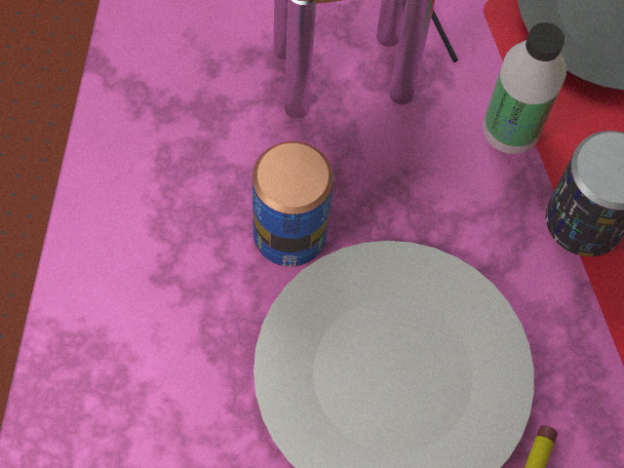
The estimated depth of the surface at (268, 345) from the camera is 103.9 cm.
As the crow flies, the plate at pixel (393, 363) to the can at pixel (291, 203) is 17.7 cm.
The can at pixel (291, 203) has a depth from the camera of 97.5 cm.
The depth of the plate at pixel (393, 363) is 104.8 cm.
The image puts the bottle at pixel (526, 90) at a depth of 103.7 cm.
